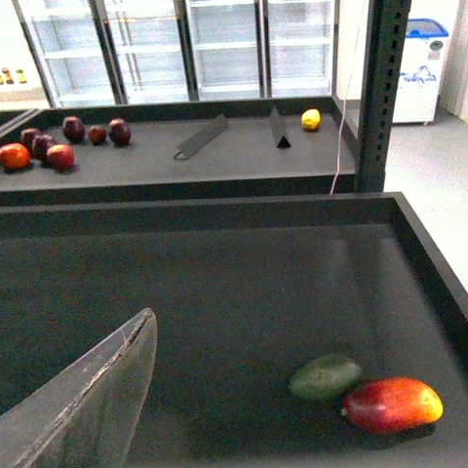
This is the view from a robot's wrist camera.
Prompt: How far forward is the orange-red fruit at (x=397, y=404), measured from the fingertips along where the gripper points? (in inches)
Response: 8.9in

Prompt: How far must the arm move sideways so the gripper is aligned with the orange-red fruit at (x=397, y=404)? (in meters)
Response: right: 0.127m

